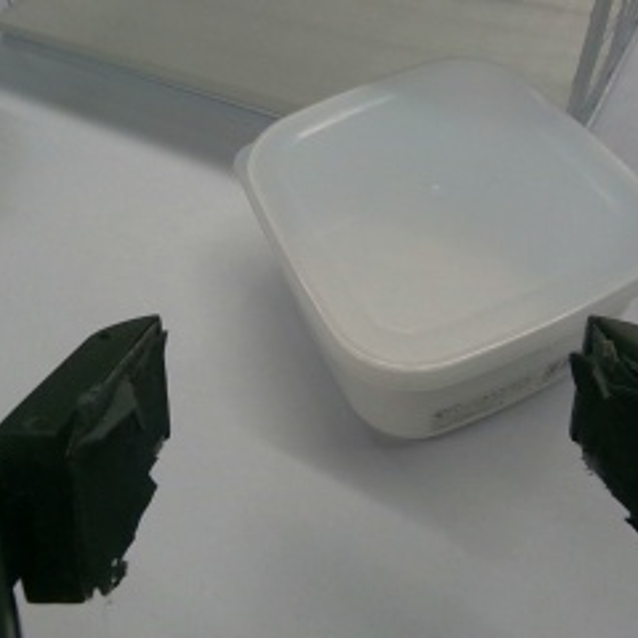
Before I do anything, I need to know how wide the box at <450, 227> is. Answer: 0.115m
